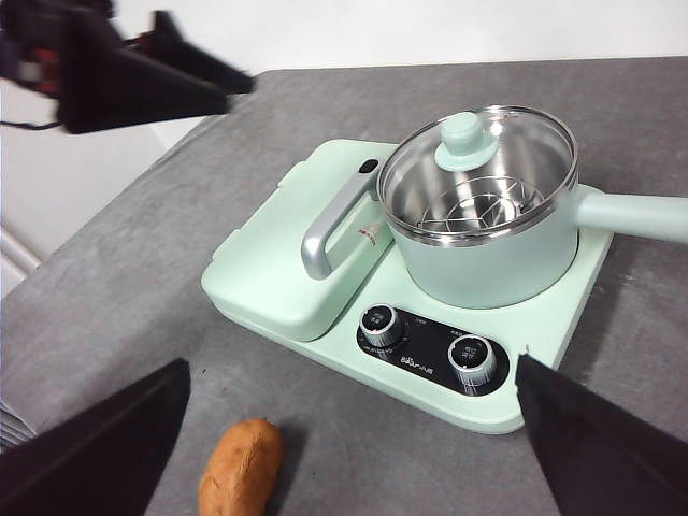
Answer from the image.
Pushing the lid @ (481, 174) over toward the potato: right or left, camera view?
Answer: left
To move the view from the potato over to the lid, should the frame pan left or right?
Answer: right
